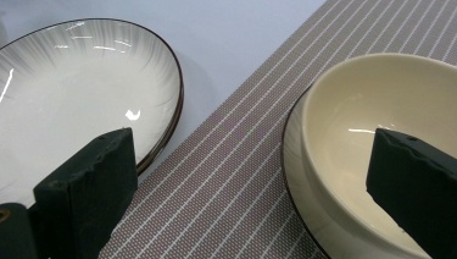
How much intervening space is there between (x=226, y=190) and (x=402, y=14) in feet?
0.94

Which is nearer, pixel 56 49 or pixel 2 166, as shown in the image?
pixel 2 166

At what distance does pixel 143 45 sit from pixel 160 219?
153 mm

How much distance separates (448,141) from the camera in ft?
0.57

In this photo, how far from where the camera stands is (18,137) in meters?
0.21

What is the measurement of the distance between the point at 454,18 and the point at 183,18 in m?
0.31

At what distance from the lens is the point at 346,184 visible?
0.633 feet

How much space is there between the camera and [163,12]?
1.029ft

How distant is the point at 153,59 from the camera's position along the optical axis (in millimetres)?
236

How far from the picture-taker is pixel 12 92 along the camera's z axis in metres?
0.23

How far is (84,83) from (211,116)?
0.399ft

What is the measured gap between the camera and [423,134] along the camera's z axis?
0.18 meters

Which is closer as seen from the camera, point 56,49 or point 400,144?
point 400,144

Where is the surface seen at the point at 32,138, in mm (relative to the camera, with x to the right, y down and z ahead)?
(-159, 7, 212)

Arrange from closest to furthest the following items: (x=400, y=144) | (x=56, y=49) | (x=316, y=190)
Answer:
(x=400, y=144) → (x=316, y=190) → (x=56, y=49)

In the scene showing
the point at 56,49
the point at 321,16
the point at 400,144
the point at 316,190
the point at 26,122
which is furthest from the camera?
the point at 321,16

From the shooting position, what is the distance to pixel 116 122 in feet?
0.72

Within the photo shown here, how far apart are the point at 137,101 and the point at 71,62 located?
3.25 inches

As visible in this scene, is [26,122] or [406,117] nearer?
[406,117]

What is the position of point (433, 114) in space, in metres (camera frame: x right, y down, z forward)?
(0.137, -0.010, 0.177)

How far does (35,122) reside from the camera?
0.22m

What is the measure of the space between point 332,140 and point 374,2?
8.67 inches

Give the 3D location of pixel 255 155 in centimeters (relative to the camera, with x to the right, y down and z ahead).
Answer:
(2.1, 2.1, 21.3)
